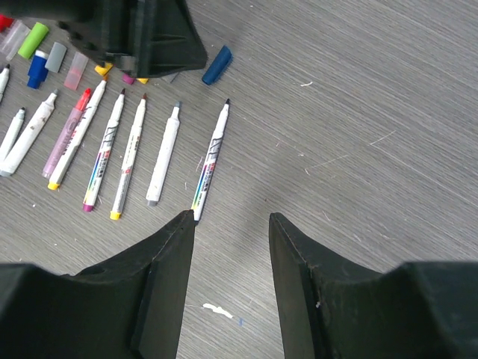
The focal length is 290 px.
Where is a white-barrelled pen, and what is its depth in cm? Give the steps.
Pixel: (153, 194)
Opposite edges: (150, 206), (178, 102)
Size in pixels = √((178 - 150)² + (206 - 102)²) = 108 px
Actual size ≈ 11.2 cm
Depth = focal length · actual size / size in pixels = 290 · 11.2 / 108 = 30.1 cm
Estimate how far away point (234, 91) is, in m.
0.305
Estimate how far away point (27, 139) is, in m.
0.314
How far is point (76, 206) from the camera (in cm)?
31.5
